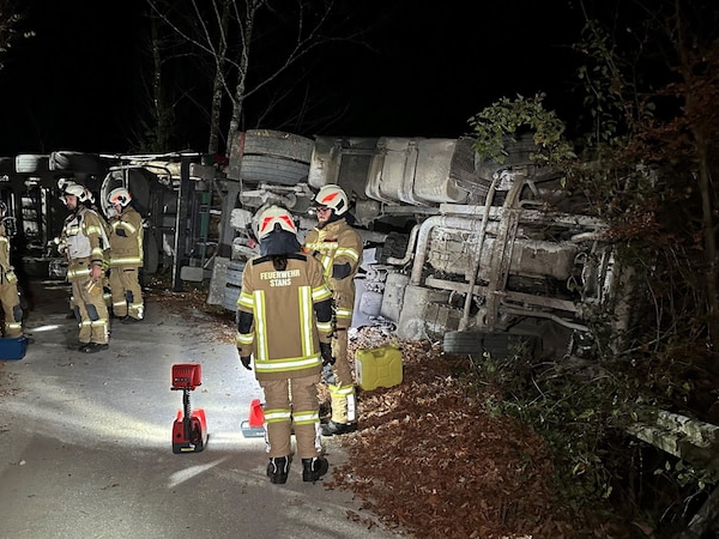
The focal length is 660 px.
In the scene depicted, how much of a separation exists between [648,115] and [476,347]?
2.94 meters

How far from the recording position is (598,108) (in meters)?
5.80

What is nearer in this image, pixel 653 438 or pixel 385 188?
pixel 653 438

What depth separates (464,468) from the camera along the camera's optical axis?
4.88 meters

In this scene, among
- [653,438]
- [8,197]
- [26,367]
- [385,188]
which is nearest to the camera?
[653,438]

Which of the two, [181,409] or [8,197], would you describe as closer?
[181,409]

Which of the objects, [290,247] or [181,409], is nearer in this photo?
[290,247]

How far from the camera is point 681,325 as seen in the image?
5.26 m

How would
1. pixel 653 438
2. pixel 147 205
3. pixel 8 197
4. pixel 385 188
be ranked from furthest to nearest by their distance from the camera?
1. pixel 8 197
2. pixel 147 205
3. pixel 385 188
4. pixel 653 438

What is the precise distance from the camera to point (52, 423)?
5904 mm

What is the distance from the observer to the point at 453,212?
822 cm

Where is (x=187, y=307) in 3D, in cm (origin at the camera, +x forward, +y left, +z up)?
(1079, 284, -62)

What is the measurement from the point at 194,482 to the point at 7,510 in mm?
1256

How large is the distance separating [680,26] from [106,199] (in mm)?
9686

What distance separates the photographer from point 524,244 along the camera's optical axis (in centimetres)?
744

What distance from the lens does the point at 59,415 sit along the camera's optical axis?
6.10 m

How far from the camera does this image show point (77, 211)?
8153mm

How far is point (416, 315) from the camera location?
27.2 feet

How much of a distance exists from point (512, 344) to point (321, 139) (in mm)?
4243

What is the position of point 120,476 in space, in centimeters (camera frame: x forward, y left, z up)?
(492, 181, -156)

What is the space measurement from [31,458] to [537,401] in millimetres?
4226

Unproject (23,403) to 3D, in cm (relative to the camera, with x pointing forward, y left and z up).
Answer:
(635, 330, -131)

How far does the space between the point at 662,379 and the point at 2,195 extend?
46.9ft
